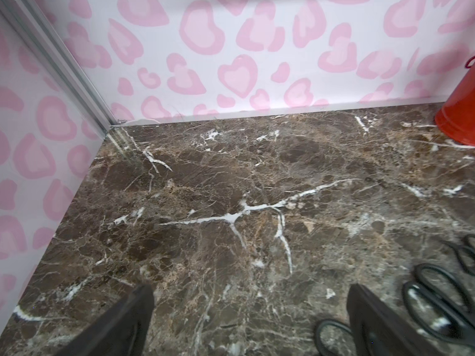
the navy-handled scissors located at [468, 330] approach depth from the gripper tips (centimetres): 5.1
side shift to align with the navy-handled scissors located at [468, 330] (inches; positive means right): 8.2
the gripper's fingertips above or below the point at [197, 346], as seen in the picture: above
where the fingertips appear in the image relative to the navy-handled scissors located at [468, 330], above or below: above
